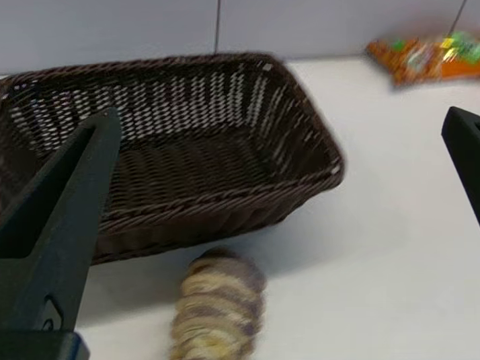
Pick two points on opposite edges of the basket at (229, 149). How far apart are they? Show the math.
Real span ≈ 19.1 cm
Edges: (144, 60), (162, 251)
Span in pixels = √((162 − 144)² + (251 − 60)²) = 192 px
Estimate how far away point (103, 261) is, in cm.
38.9
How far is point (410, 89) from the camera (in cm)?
66.9
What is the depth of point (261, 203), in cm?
34.8
